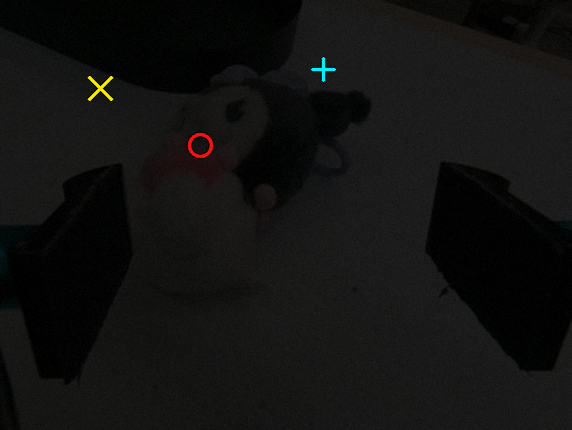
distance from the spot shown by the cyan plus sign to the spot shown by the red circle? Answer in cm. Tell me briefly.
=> 15.6cm or so.
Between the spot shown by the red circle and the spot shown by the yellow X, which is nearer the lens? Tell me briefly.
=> The spot shown by the red circle.
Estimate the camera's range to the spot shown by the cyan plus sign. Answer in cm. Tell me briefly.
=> That's 29.1cm.
